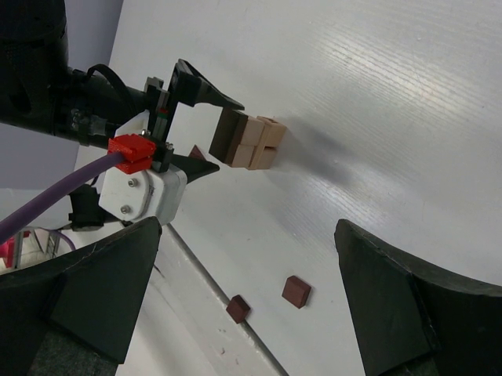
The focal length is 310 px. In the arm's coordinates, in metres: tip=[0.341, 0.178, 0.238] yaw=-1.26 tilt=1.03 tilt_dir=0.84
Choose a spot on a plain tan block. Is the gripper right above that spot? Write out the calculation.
Plain tan block: at (243, 156)
Going straight down, the gripper lands at: (393, 197)
Error right in the image ≈ -0.155 m
Error up in the image ≈ 0.047 m
Image right, in the arm's axes = (cos(yaw), sin(yaw)) = (cos(-1.26), sin(-1.26)) = (0.306, -0.952)
Image up, in the arm's axes = (-sin(yaw), cos(yaw)) = (0.952, 0.306)
Move = error right × image right + error up × image up = -0.155 × (0.306, -0.952) + 0.047 × (0.952, 0.306) = (-0.003, 0.162) m
New position = tip + move = (0.341, 0.178) + (-0.003, 0.162) = (0.338, 0.340) m
Length of the move = √((-0.003)² + 0.162²) = 0.162 m
Lined up (within 0.02 m)? 0.162 ≥ 0.02, so no
